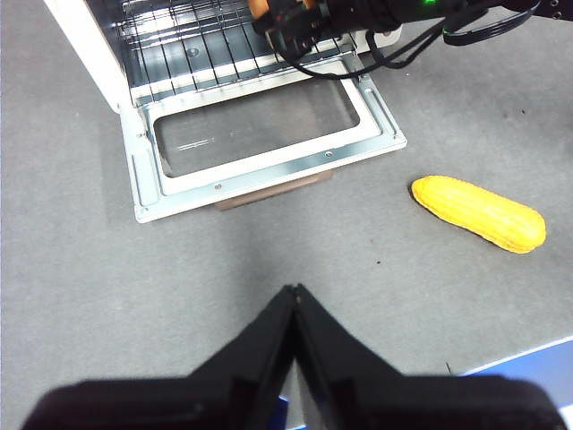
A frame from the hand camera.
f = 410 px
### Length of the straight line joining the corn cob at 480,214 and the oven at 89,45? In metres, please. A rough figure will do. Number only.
0.42

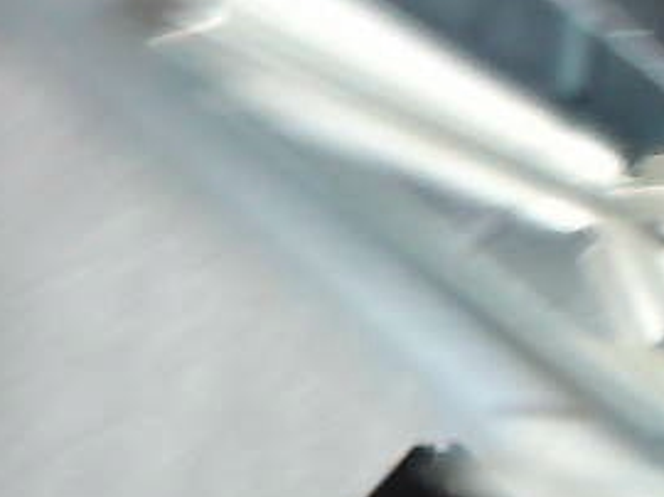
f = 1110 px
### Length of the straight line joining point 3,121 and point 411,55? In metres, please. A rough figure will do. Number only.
0.13

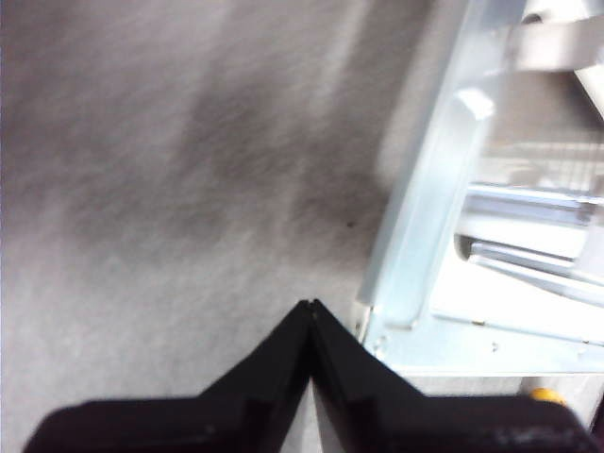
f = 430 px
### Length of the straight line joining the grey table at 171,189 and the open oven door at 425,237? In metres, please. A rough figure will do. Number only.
0.08

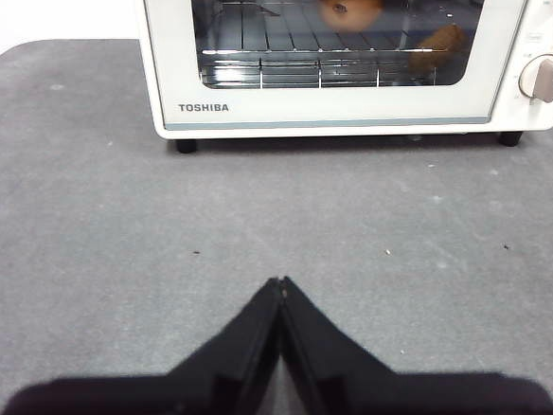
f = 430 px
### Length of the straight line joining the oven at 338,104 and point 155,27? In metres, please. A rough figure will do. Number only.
0.16

